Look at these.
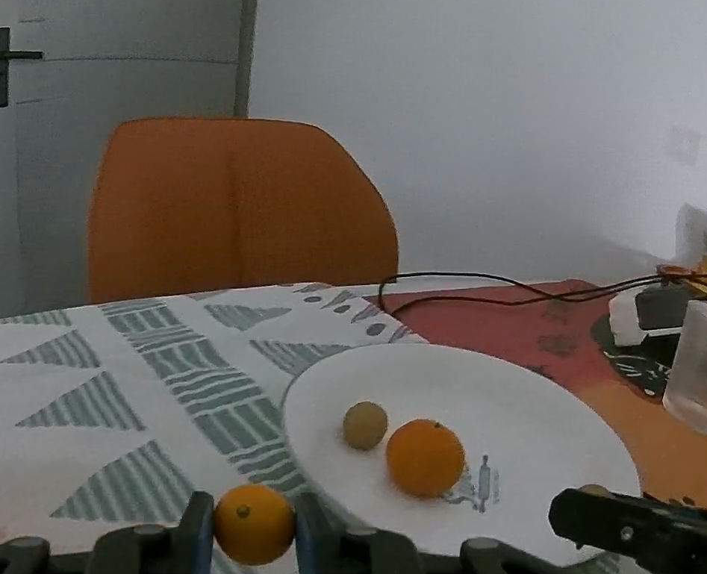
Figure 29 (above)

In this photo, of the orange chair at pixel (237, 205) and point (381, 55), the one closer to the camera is the orange chair at pixel (237, 205).
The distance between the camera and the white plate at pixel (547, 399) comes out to 35.2 centimeters.
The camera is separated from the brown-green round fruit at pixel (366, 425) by 30.8 centimeters.
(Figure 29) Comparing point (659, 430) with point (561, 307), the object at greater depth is point (561, 307).
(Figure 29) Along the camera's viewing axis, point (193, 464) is 27.9 centimeters out.
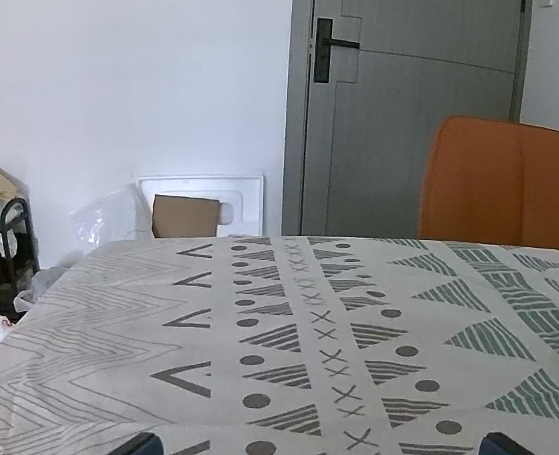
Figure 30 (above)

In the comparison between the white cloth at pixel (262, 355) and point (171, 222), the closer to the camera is the white cloth at pixel (262, 355).
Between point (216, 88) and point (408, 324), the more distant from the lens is point (216, 88).
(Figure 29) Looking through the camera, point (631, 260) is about 80.3 centimeters away.
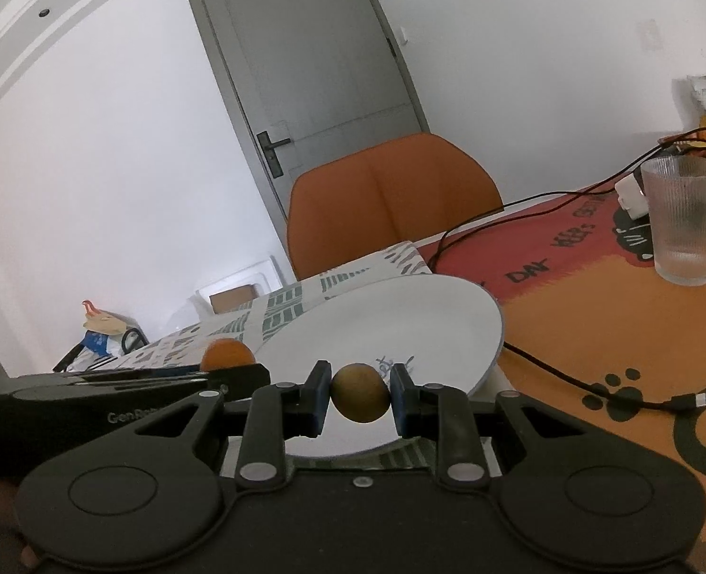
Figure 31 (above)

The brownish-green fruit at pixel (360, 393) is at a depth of 11.8 centimeters.
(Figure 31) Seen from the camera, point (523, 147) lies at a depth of 91.9 centimeters.
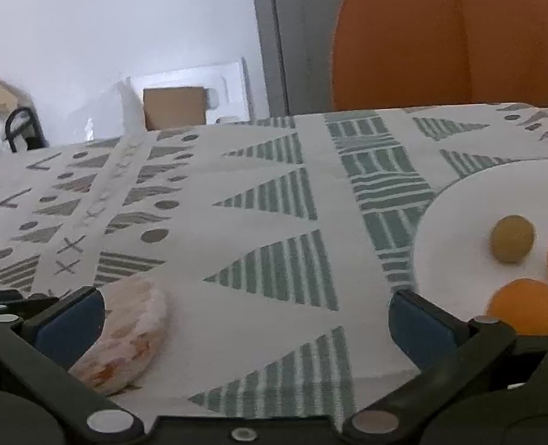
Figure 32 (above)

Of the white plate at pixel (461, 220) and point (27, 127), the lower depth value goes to the white plate at pixel (461, 220).
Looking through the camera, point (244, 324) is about 23.3 centimeters away.
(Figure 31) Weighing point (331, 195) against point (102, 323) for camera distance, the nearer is point (331, 195).
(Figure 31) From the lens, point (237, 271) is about 177.5 centimeters away.
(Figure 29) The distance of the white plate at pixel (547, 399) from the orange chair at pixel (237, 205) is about 57.4 centimeters.
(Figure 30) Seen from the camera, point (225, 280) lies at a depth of 50.6 centimeters.
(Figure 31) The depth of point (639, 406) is 14.7 centimeters.
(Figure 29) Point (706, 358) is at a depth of 41.2 centimeters.
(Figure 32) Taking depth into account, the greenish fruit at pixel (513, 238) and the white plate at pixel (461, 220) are 3.2 centimeters apart.
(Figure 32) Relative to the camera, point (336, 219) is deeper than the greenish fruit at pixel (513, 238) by 7.5 centimeters.
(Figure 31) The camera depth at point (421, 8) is 103.4 centimeters.
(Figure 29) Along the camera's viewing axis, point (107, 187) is 63.3 centimeters out.
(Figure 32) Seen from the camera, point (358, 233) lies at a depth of 28.5 centimeters.
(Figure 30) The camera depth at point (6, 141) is 174.0 centimeters.
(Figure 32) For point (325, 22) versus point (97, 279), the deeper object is point (325, 22).
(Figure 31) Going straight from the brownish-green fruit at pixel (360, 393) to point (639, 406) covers 17.1 centimeters.
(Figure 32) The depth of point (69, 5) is 148.3 centimeters.
